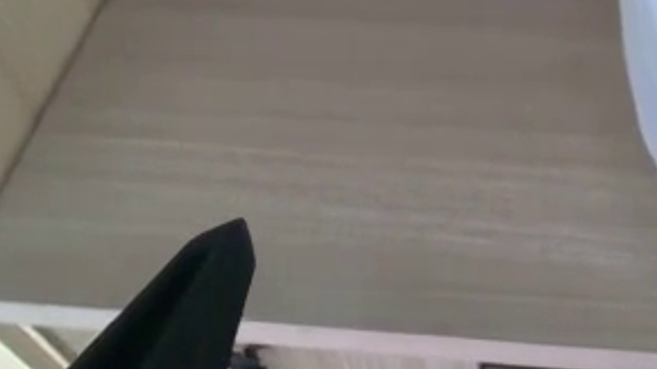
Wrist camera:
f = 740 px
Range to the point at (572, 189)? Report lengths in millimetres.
464mm
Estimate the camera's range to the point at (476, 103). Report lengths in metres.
0.521m
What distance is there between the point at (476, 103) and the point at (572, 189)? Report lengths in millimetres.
96mm
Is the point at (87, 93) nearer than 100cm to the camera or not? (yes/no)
Yes
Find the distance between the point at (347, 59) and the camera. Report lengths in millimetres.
561mm
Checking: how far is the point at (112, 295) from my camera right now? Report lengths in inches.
18.1in
